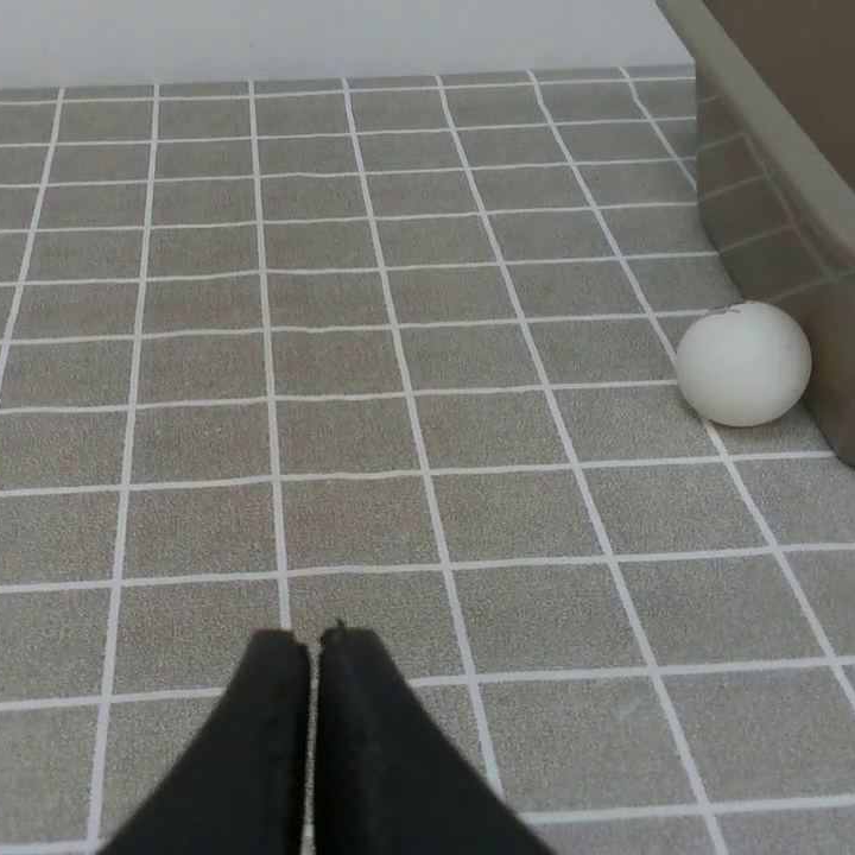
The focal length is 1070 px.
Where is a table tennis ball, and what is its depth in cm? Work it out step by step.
Location: (742, 365)
Opposite edges: (729, 306), (758, 425)
Size in pixels = √((758 - 729)² + (425 - 306)²) = 122 px
True size ≈ 4.1 cm
Depth = focal length × true size / size in pixels = 1070 × 4.1 / 122 = 36.0 cm
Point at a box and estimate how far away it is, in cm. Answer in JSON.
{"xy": [834, 226], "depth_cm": 29.5}
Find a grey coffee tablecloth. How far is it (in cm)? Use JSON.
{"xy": [192, 356], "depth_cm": 38.6}
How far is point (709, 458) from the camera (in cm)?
35.4
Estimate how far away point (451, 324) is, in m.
0.40
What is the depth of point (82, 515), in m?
0.33
